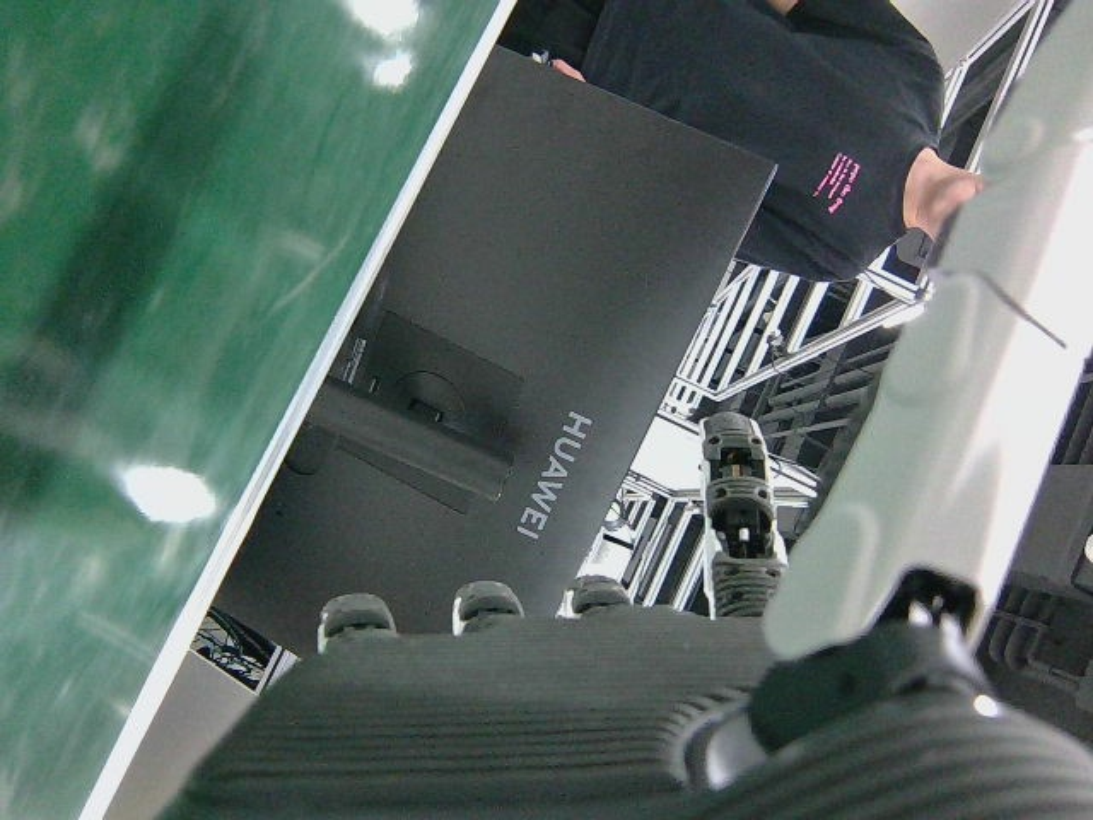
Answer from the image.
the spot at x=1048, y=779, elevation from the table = 115 mm
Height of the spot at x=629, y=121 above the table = 24 mm
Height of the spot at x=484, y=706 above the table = 78 mm
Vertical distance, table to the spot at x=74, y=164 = 0 mm
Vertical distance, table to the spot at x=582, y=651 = 86 mm
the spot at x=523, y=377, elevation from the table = 32 mm
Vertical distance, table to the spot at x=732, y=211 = 115 mm
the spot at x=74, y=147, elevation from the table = 0 mm
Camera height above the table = 72 mm
